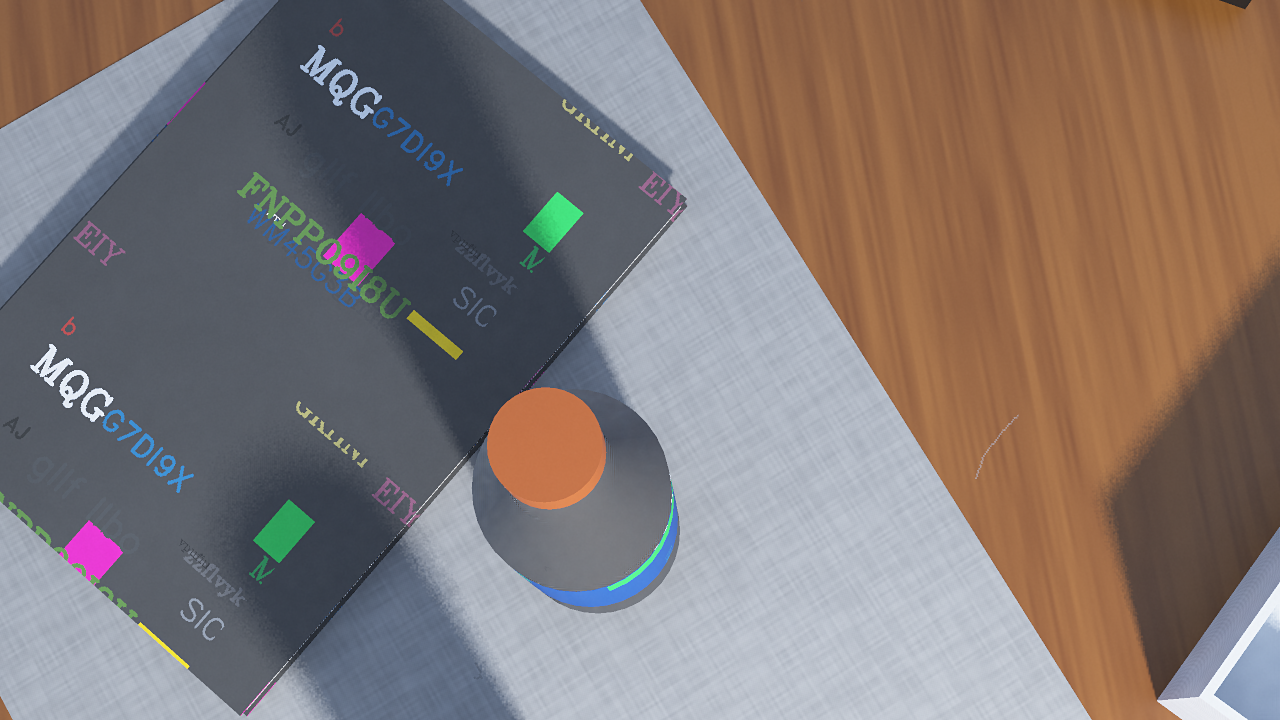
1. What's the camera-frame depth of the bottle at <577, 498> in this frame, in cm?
55.7
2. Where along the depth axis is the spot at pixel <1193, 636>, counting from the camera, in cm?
76.1
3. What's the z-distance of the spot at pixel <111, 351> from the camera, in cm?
78.3
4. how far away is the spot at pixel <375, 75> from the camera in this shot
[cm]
79.8
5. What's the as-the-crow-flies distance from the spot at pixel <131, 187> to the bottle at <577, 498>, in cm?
31.1
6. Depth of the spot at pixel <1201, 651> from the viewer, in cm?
74.1
